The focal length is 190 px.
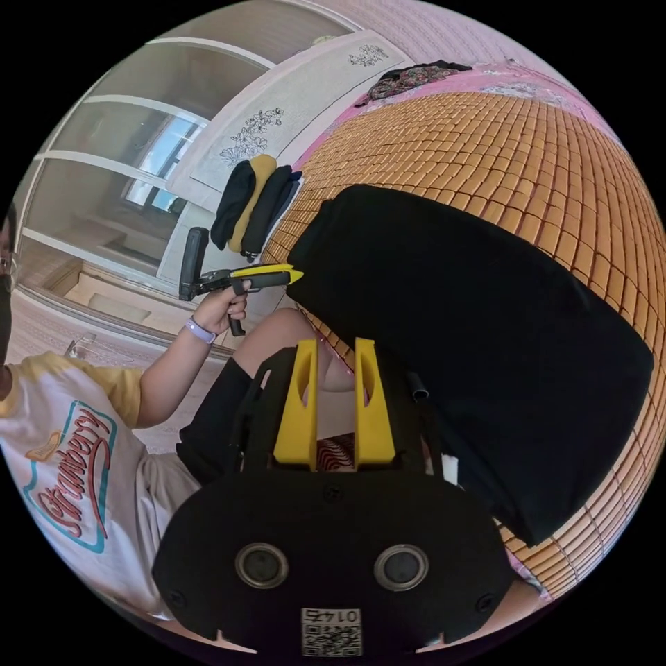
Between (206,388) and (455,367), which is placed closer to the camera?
(455,367)

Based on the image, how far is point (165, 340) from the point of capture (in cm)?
136.8

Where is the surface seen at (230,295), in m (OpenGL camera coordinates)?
(-0.182, 0.078, -0.311)

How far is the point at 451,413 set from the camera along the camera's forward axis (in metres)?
0.170

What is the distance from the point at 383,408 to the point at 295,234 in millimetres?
598

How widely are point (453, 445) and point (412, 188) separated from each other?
0.407 meters

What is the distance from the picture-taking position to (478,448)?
0.144 metres

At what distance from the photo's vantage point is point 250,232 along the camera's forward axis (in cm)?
62.5

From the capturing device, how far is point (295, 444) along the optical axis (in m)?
0.063

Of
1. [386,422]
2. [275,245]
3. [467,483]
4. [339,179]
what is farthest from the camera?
[275,245]

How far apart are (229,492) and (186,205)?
150.7cm

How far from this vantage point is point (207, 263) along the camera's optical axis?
1.191 meters

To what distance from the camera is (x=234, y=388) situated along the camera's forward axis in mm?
337

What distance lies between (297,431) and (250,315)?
1.741m

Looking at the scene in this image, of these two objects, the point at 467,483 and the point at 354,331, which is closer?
the point at 467,483

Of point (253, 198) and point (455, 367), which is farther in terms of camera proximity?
point (253, 198)

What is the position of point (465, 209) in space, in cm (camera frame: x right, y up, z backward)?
(19.4, 19.1, -20.7)

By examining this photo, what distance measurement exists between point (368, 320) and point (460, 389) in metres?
0.142

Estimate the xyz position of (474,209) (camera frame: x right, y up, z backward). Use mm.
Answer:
(204, 187, -198)

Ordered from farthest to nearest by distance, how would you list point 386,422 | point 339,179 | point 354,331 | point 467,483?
1. point 339,179
2. point 354,331
3. point 467,483
4. point 386,422

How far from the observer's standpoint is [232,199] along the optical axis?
20.38 inches

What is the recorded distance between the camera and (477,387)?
6.18 inches

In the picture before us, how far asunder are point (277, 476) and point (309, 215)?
62.4 cm
